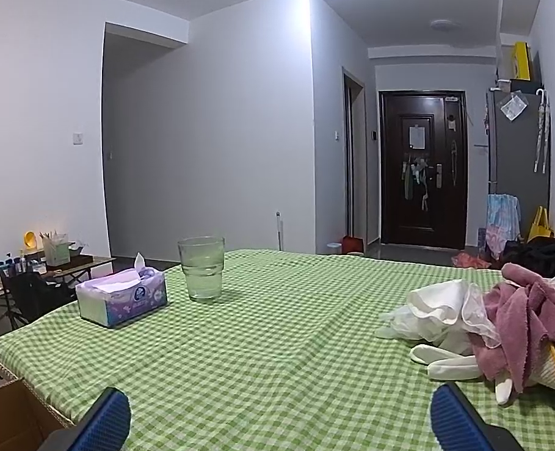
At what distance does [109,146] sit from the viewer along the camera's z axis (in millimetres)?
4266

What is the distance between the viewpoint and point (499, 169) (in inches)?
112.33

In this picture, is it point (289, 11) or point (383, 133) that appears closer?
point (289, 11)

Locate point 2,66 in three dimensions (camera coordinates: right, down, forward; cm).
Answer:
(-192.5, -122.9, 196.9)

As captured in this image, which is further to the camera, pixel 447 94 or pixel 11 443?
pixel 447 94

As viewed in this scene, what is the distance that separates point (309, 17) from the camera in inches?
118.78

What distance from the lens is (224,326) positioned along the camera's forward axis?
1.764 ft

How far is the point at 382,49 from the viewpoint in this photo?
15.142ft

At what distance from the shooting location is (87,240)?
108.76 inches

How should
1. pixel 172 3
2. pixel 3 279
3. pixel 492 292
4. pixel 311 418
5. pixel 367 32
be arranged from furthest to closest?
1. pixel 367 32
2. pixel 172 3
3. pixel 3 279
4. pixel 492 292
5. pixel 311 418

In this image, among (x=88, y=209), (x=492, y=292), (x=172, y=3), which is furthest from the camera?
(x=172, y=3)

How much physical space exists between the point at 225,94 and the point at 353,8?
65.50 inches

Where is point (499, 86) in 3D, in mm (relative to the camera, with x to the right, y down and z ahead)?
(1975, -1342, 2813)

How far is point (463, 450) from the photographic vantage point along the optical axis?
0.077 m

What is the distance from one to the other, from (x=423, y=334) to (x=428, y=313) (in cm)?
3.1

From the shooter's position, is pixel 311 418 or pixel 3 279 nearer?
pixel 311 418

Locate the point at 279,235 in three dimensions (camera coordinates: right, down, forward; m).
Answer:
(0.022, 0.087, 3.375)

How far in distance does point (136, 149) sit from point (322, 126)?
2.138 metres

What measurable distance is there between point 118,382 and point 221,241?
359 millimetres

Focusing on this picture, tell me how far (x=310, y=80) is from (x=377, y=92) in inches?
90.71

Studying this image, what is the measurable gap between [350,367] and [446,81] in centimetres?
515.9

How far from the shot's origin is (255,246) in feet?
11.462

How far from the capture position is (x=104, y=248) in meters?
2.917
